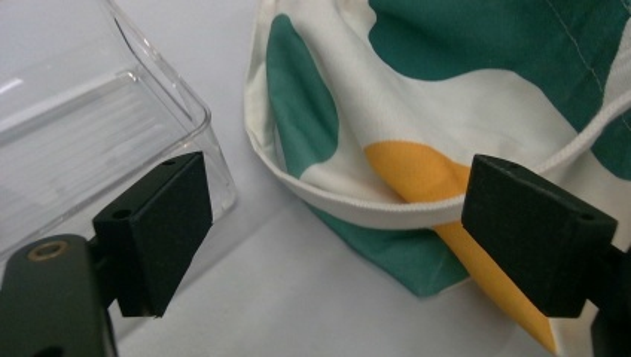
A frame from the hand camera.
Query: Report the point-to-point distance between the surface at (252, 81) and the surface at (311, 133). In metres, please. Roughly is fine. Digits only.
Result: 0.09
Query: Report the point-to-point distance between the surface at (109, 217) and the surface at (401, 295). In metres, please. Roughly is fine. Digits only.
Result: 0.16
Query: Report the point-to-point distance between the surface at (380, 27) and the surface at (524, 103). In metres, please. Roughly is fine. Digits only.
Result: 0.11
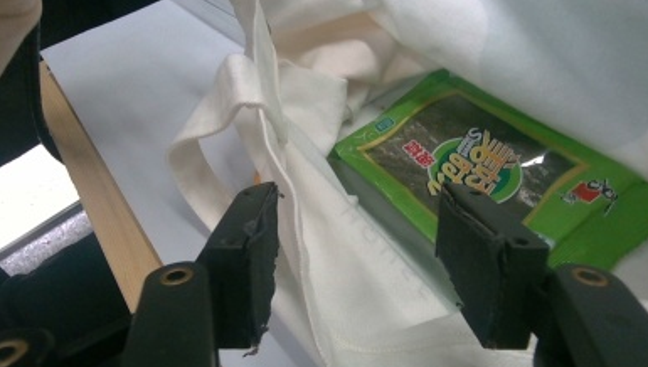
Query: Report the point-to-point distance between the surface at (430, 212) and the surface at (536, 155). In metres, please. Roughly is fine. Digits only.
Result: 0.07
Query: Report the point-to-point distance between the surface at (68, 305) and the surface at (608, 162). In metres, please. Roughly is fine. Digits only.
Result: 0.42
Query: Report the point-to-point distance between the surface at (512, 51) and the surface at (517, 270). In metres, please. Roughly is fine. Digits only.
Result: 0.17
